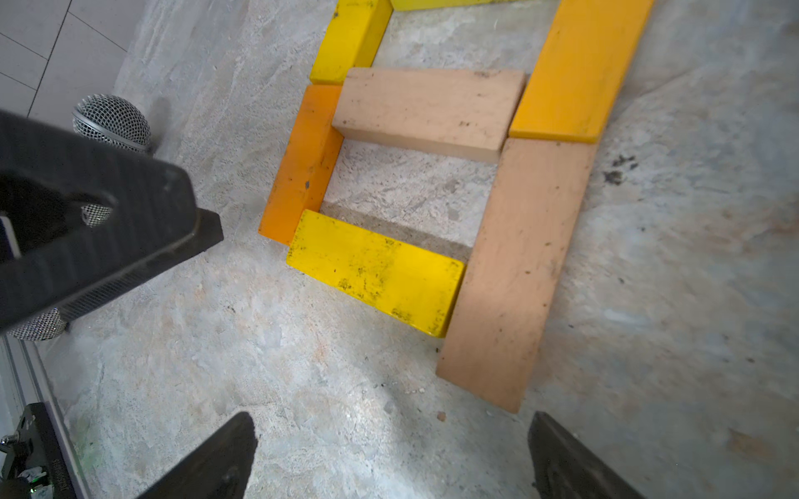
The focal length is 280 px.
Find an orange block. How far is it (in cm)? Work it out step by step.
Pixel: (314, 141)
Opposite edges: (284, 155), (332, 171)
Size in the image = sqrt((332 - 284)^2 + (171 - 155)^2) = 51 px
True size: about 3.2 cm
Distance = focal length * true size / size in the image = 280 * 3.2 / 51 = 17.6 cm
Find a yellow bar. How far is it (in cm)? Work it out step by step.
Pixel: (359, 21)
Opposite edges: (326, 31), (376, 51)
Size in the image = sqrt((376 - 326)^2 + (51 - 31)^2) = 54 px
True size: about 3.3 cm
Distance = focal length * true size / size in the image = 280 * 3.3 / 54 = 17.1 cm
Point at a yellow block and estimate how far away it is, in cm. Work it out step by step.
Pixel: (403, 279)
Opposite edges: (363, 301), (385, 237)
Size in the image = sqrt((385 - 363)^2 + (301 - 237)^2) = 68 px
True size: about 3.0 cm
Distance = focal length * true size / size in the image = 280 * 3.0 / 68 = 12.4 cm
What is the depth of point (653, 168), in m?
0.10
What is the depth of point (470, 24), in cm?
14.3
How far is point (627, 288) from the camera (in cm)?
10.0
